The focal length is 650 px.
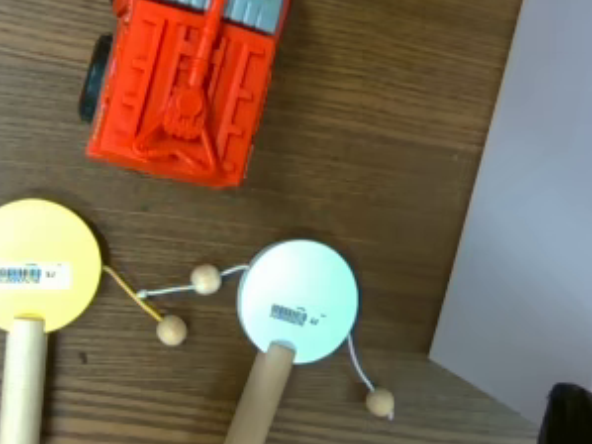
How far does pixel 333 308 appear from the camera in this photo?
26.7 cm

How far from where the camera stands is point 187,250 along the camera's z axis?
0.257m

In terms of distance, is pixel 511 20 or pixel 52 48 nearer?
pixel 52 48

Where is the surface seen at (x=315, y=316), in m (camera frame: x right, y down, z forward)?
(0.007, 0.038, 0.265)

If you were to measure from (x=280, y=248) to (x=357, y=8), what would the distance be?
10.5 centimetres

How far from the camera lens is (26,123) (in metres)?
0.234

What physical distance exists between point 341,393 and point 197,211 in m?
0.101

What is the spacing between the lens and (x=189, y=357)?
261 mm

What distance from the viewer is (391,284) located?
0.285m

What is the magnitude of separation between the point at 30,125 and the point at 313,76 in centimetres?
11.5

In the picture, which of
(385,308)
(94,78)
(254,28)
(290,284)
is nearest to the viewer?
(254,28)

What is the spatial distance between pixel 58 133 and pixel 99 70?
3.9cm

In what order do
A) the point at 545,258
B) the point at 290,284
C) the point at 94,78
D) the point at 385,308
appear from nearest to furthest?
the point at 94,78 → the point at 545,258 → the point at 290,284 → the point at 385,308

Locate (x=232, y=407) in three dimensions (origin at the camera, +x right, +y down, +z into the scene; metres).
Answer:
(-0.027, 0.076, 0.269)

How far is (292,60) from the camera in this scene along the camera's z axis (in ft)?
0.860

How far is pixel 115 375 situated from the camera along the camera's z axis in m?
0.253

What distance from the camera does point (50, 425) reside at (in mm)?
247

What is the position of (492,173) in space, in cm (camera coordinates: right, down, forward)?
(8.2, -2.1, 28.0)

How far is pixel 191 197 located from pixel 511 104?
0.140 m

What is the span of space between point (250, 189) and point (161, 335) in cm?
6.8

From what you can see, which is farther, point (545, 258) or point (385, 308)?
point (385, 308)

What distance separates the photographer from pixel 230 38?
0.187m
